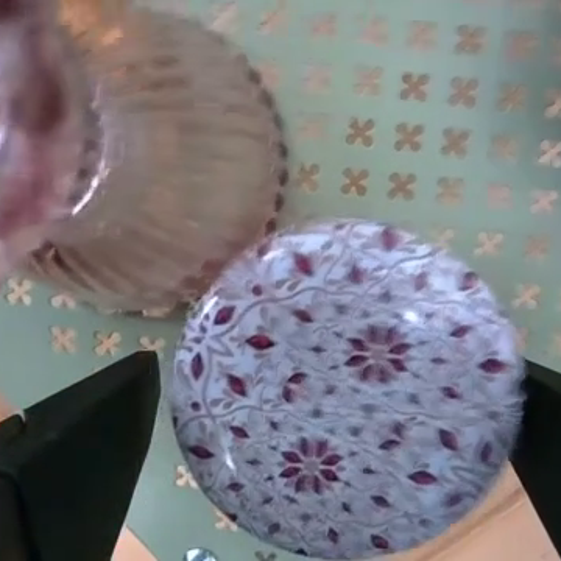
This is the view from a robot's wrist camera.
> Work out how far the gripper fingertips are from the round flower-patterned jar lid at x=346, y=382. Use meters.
About 0.025 meters from the round flower-patterned jar lid at x=346, y=382.
